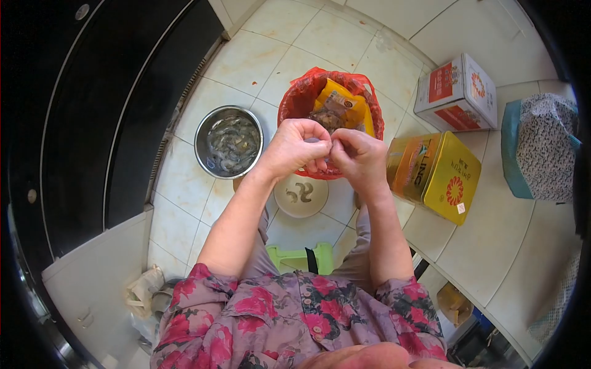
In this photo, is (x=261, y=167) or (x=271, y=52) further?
(x=271, y=52)

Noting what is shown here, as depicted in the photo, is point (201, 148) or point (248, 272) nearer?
point (248, 272)

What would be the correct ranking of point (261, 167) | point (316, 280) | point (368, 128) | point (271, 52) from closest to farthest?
1. point (261, 167)
2. point (316, 280)
3. point (368, 128)
4. point (271, 52)

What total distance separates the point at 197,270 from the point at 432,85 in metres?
0.99

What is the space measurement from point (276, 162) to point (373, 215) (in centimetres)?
17.0

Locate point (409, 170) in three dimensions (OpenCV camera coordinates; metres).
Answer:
(0.363, -0.069, 0.540)

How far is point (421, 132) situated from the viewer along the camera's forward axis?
754 mm

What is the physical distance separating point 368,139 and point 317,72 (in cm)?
31.4

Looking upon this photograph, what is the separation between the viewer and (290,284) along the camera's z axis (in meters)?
0.33

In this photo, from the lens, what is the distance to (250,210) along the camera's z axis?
0.27 metres

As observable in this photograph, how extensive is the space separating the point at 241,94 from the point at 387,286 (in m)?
0.82

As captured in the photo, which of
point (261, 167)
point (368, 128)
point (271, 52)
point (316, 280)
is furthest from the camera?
point (271, 52)

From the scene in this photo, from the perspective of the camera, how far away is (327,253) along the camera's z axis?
30.94 inches

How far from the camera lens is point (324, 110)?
0.62 meters

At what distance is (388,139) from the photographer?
754 mm

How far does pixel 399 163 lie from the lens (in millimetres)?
626

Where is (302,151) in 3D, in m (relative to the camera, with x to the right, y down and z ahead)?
(0.006, -0.055, 0.254)

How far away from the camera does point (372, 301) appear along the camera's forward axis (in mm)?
249

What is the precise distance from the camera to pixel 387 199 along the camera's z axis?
0.865 feet

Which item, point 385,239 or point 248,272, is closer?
point 385,239

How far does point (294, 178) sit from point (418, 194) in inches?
18.85

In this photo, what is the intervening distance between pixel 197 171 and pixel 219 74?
450 mm

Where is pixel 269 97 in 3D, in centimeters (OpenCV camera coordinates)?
(-11.6, -38.5, 69.7)
